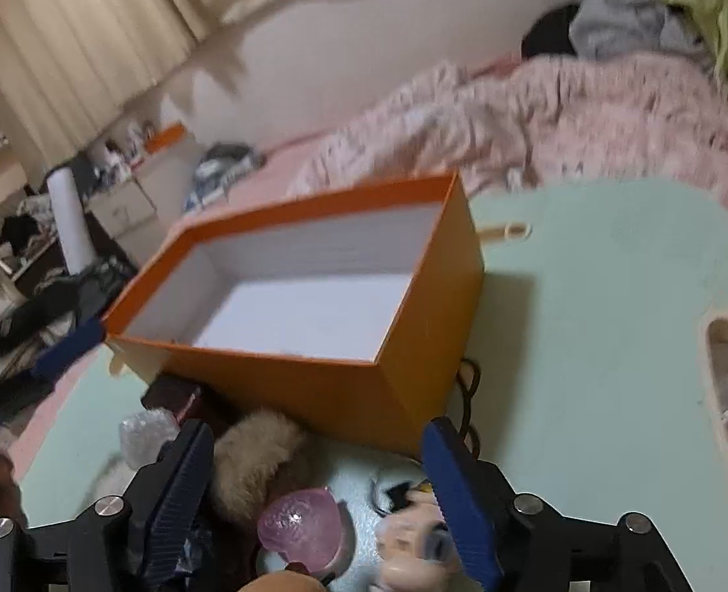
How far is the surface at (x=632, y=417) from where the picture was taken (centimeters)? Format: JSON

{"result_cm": 13.7}

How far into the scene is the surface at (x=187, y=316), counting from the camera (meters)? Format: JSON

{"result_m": 0.316}

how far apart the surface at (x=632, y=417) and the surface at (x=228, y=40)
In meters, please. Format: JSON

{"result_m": 1.640}

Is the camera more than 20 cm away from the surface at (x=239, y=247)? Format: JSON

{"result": true}

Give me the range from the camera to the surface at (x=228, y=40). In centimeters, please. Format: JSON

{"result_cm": 124.9}

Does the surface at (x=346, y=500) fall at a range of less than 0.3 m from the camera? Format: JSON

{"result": true}

